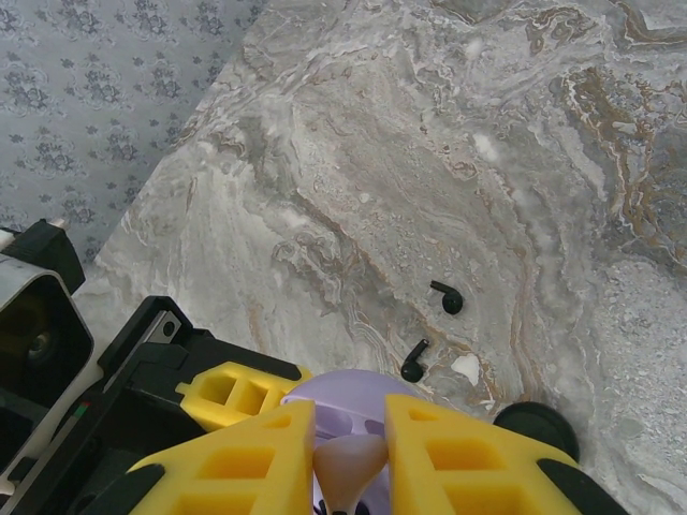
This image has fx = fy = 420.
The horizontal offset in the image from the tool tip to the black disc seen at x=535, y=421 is 112 mm right.
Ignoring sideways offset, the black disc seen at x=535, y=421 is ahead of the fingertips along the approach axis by 112 mm.
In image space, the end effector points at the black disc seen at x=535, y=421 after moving down.
